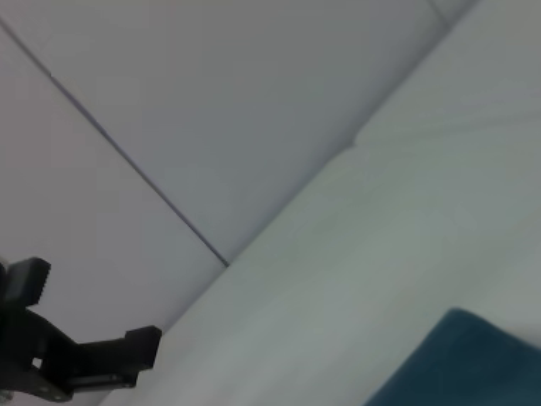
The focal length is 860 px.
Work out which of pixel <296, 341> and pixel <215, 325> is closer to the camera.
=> Pixel <296, 341>
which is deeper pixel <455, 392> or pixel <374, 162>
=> Pixel <374, 162>
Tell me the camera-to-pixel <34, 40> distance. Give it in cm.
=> About 84.7 cm
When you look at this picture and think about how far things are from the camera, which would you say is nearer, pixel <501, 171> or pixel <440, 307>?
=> Pixel <440, 307>
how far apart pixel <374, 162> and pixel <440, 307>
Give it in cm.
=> About 33.3 cm
